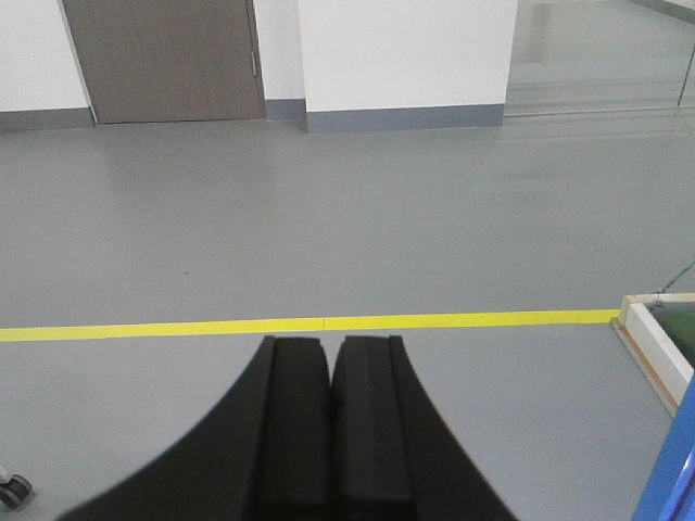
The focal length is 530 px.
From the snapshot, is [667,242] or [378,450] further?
[667,242]

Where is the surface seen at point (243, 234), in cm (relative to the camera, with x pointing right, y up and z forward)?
(-30.9, 0.7, 185.1)

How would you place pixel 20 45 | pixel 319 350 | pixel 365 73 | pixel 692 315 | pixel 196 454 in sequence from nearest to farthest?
pixel 196 454 → pixel 319 350 → pixel 692 315 → pixel 365 73 → pixel 20 45

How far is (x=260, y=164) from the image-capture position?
2.337 meters

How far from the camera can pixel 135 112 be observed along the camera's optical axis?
282.5cm

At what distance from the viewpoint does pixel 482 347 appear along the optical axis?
52.49 inches

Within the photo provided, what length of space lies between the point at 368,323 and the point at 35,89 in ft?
7.574

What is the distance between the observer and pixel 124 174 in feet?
7.663

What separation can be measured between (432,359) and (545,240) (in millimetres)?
668

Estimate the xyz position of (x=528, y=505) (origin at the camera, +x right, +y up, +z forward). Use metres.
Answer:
(0.357, -0.492, 0.992)

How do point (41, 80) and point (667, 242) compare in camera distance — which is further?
point (41, 80)

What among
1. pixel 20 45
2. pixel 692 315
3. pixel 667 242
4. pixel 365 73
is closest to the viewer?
pixel 692 315

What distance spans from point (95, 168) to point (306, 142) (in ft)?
3.117

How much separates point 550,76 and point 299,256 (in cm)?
167.0

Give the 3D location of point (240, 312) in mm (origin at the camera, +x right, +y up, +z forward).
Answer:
(-260, -210, 1504)

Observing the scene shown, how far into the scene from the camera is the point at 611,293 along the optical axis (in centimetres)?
148.8

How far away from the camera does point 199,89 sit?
2.756m

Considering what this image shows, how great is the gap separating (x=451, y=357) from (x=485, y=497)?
1272 mm

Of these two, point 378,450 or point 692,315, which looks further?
point 692,315

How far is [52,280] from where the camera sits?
1685 millimetres

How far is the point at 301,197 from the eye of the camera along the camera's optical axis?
2066 millimetres

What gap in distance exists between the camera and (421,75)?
8.098 feet

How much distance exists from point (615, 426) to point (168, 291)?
1.198 m
